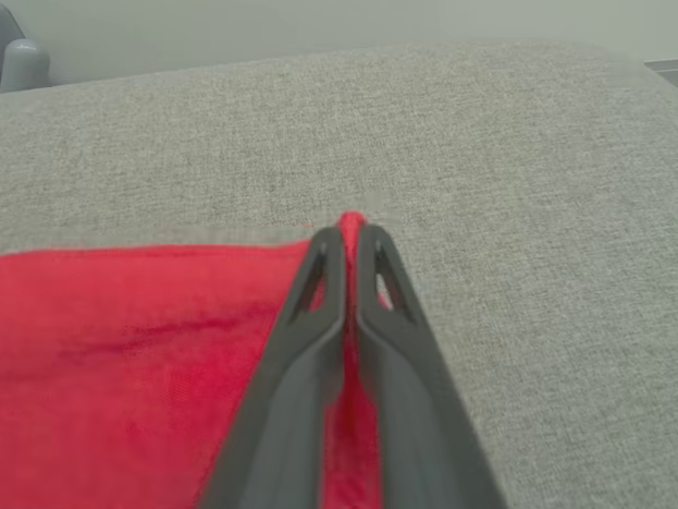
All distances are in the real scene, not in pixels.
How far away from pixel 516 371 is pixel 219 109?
0.552 feet

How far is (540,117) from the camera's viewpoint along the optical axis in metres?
0.249

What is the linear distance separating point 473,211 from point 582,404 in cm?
7.8

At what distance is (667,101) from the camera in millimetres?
273

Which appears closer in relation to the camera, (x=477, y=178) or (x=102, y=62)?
(x=477, y=178)

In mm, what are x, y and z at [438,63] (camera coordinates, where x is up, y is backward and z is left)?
(99, -272, -52)

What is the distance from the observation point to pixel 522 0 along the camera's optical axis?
56.6cm

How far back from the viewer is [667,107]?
0.886 ft

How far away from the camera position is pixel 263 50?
571 millimetres

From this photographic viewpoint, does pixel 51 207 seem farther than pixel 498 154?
No

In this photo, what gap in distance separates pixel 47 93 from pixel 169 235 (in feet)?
0.398

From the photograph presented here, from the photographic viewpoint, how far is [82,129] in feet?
0.773

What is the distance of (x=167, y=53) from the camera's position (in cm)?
55.9

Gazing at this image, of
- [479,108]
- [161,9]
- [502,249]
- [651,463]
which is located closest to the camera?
[651,463]

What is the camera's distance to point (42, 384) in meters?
0.158

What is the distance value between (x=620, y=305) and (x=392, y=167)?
10.0 cm

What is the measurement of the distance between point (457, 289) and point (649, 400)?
0.070m

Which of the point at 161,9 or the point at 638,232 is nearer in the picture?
the point at 638,232

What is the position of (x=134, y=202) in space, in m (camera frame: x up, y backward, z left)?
(0.021, -0.210, 0.081)

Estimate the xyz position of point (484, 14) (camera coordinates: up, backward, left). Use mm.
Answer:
(266, -575, -163)

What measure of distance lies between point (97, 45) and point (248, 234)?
45.1 cm

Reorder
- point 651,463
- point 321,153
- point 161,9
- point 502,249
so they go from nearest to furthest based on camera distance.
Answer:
point 651,463 < point 502,249 < point 321,153 < point 161,9

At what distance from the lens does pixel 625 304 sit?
0.652 ft
